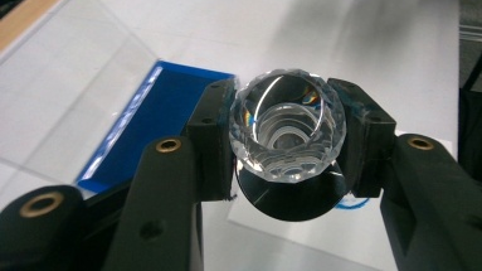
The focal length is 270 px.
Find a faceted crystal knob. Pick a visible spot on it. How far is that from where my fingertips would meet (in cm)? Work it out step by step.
Where the fingertips would meet: pixel (279, 108), depth ≈ 10.8 cm
Faceted crystal knob: pixel (287, 126), depth ≈ 9.2 cm
Forward = object depth - fingertip depth = 9.2 - 10.8 = -1.6 cm
Right of the fingertips ≈ 0.2 cm
Down from the fingertips ≈ 0.7 cm
Straight-line distance = sqrt(forward^2 + right^2 + down^2) = sqrt((-1.6)^2 + 0.2^2 + 0.7^2) = 1.8 cm
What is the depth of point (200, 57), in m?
0.289
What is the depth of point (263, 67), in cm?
27.1
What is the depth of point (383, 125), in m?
0.079
